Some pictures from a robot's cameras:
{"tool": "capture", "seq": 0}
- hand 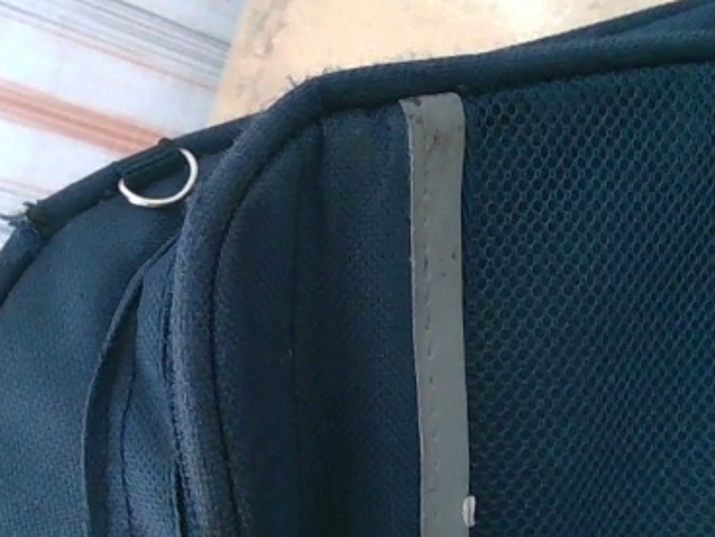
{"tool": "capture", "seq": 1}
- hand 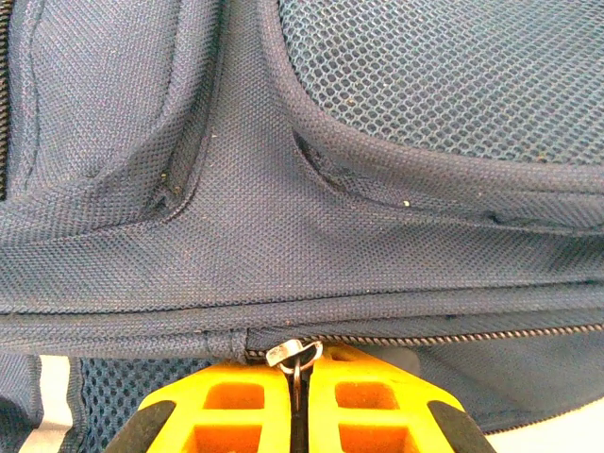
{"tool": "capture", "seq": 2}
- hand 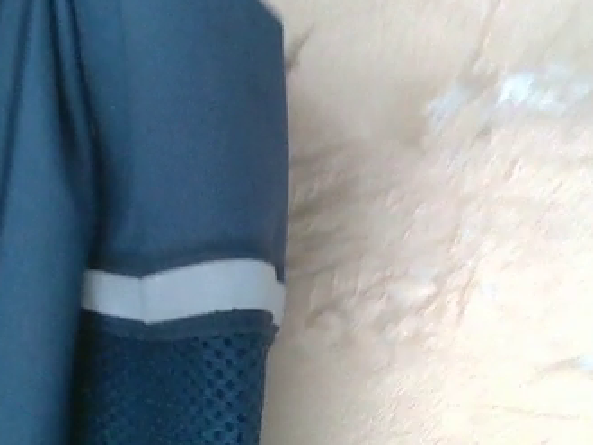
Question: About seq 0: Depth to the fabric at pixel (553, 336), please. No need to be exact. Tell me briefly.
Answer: Approximately 12 cm.

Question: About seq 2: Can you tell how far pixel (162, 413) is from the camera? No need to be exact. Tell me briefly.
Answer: Approximately 15 cm.

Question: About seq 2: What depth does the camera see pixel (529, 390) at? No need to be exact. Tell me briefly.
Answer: Its depth is about 19 cm.

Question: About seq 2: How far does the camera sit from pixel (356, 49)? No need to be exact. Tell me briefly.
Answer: Approximately 23 cm.

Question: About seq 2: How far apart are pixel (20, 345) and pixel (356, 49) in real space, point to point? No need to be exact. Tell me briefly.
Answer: Roughly 14 cm.

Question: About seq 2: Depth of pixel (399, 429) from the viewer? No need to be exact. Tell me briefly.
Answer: It's about 20 cm away.

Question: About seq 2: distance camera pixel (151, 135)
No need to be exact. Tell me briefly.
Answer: The camera is 16 cm from pixel (151, 135).

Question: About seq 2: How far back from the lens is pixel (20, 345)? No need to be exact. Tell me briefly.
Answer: Its depth is about 16 cm.

